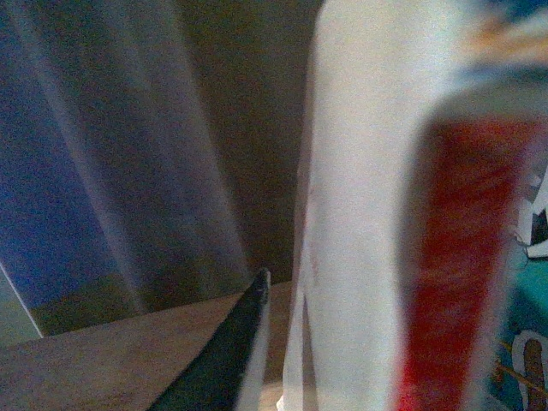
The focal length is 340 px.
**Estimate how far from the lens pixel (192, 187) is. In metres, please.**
~0.413 m

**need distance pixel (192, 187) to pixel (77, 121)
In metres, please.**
~0.143 m

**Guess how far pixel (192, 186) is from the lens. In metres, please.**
~0.412 m

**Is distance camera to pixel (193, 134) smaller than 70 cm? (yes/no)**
Yes

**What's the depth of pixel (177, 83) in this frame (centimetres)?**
~37.4 cm

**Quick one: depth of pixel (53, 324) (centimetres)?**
~44.5 cm

